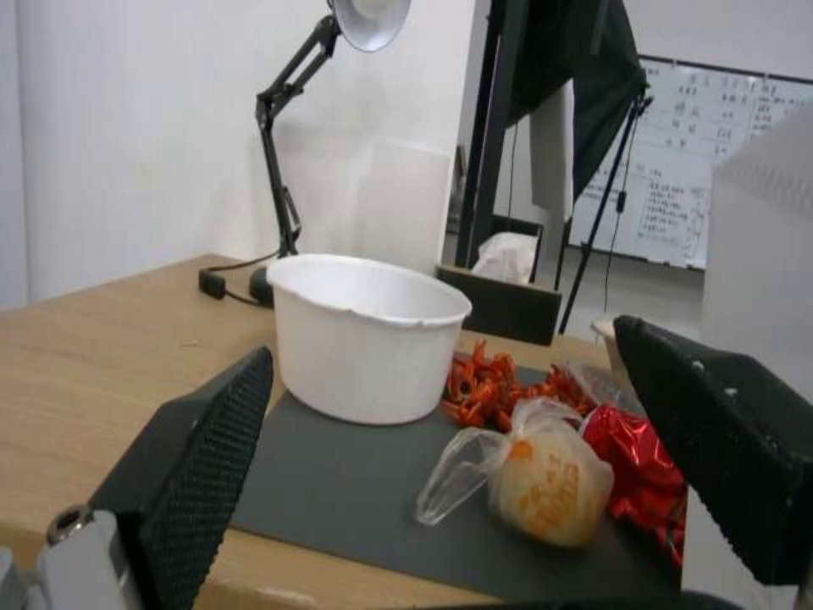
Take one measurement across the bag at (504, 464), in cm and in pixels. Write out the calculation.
Physical size: about 12.3 cm
Endpoints: (442, 454), (612, 481)
Size in pixels = sqrt((612 - 442)^2 + (481 - 454)^2) = 172 px
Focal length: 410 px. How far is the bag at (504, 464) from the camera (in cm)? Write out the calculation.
Depth = focal length * physical size / size in pixels = 410 * 12.3 / 172 = 29.3 cm
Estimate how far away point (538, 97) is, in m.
1.047
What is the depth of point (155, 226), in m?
0.875
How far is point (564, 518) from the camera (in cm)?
28.2
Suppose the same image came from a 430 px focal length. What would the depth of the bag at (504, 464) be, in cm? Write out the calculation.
Depth = focal length * physical size / size in pixels = 430 * 12.3 / 172 = 30.8 cm
